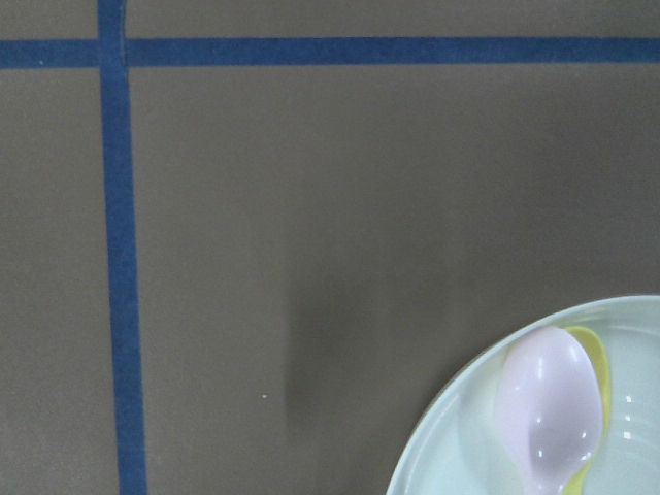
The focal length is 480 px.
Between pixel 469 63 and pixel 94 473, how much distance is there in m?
0.21

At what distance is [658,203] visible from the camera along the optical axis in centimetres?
18.6

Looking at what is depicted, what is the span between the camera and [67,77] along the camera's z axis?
16.9 centimetres

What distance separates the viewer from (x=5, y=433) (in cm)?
17.3

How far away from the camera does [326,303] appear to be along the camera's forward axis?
179 mm

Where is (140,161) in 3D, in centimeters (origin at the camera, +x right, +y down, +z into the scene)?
(-6.8, -3.2, 17.2)

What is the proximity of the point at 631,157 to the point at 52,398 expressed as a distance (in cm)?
23.6

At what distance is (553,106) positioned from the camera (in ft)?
0.59

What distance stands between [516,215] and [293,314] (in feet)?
0.30

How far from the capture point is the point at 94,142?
0.560 feet

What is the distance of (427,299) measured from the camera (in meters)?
0.18

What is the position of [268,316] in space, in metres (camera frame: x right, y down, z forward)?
(-0.023, 0.025, 0.178)

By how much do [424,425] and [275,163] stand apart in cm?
11.0

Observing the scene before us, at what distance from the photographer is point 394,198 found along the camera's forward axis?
179 millimetres

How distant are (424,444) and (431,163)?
0.341 ft

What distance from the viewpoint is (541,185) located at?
0.18 m

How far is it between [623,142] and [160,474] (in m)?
0.22

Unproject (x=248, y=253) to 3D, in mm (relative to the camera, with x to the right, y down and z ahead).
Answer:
(-30, 1, 176)
